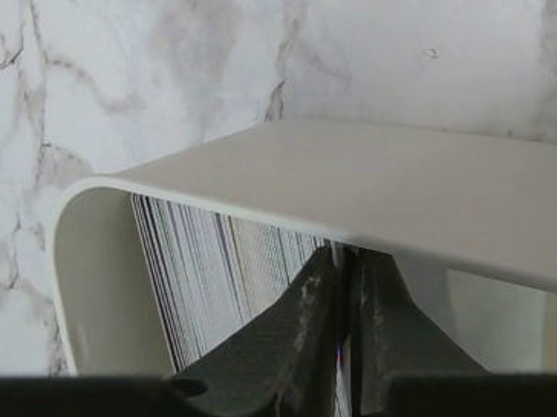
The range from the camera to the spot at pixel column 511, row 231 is 5 inches.
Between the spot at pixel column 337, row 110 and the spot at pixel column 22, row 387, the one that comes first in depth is the spot at pixel column 22, row 387.
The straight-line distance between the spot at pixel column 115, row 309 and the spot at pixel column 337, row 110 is 3 inches.
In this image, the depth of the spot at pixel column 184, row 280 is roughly 7 inches.
